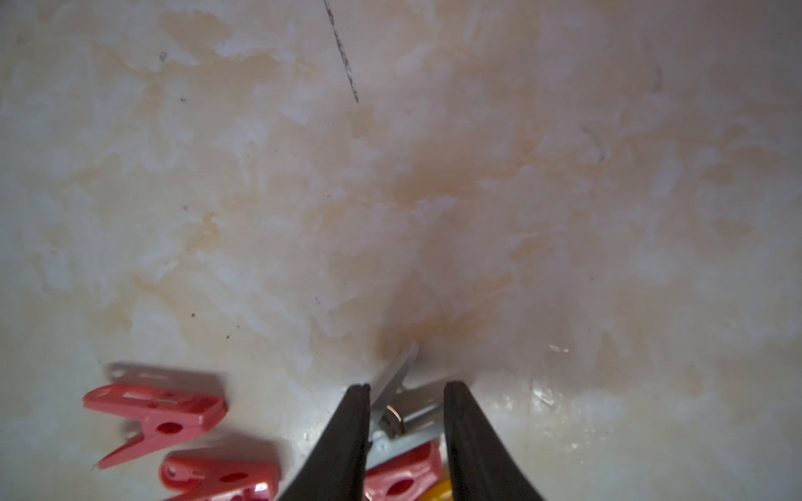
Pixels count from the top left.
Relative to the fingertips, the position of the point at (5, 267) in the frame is higher.
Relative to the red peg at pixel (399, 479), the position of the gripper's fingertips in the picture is higher.
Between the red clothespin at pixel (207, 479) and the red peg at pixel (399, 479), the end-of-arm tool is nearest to the red peg.
